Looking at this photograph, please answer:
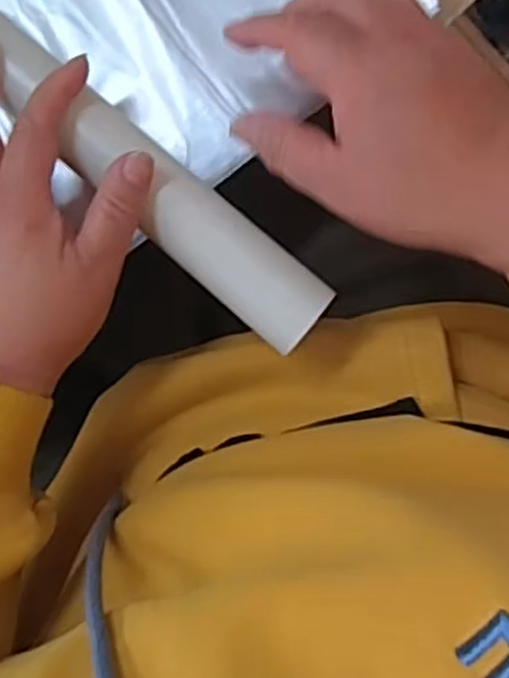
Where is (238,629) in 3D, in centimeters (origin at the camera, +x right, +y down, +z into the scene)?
(-0.6, 8.2, 24.5)

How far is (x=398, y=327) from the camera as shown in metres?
0.409

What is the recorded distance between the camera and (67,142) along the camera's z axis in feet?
1.149

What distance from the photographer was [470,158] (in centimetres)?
29.6

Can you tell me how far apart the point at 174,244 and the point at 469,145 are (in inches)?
5.48

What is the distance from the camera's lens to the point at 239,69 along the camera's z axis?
380 millimetres

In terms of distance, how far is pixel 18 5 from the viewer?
0.379 meters

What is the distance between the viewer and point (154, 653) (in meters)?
0.263

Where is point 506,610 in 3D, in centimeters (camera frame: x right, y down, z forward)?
(6.0, 6.3, 21.0)

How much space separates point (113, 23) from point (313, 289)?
18.0 cm

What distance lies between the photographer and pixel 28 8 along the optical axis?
379 mm

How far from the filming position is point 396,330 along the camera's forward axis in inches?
16.10

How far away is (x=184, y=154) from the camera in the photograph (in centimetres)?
38.5

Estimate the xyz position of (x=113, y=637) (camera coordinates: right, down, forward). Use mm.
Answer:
(-50, 99, 281)

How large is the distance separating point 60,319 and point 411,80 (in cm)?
18.2
